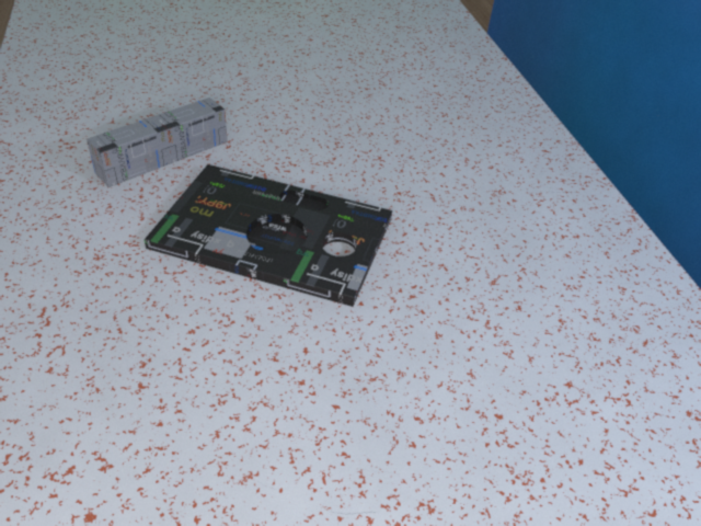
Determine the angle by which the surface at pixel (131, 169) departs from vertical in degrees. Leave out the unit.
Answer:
0
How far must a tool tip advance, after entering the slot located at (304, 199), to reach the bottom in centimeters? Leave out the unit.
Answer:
0.5
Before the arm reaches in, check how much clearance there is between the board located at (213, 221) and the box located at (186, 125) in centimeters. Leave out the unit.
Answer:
3.0
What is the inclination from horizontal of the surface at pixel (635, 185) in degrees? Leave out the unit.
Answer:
90
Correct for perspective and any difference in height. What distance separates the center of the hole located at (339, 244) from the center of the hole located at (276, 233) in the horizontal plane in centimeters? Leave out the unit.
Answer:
4.8
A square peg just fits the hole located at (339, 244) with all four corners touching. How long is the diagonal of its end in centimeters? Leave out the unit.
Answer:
2.7
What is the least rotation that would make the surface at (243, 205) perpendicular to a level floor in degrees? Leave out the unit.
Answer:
90
